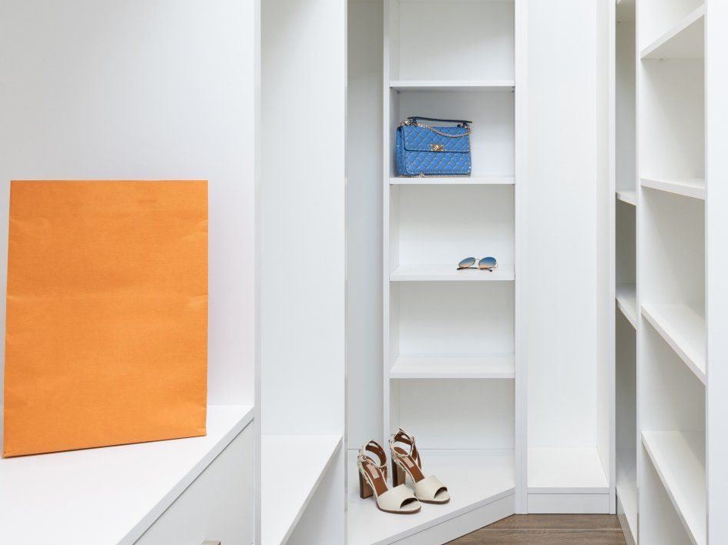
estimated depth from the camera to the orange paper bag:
1.55 m
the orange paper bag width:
0.30 m
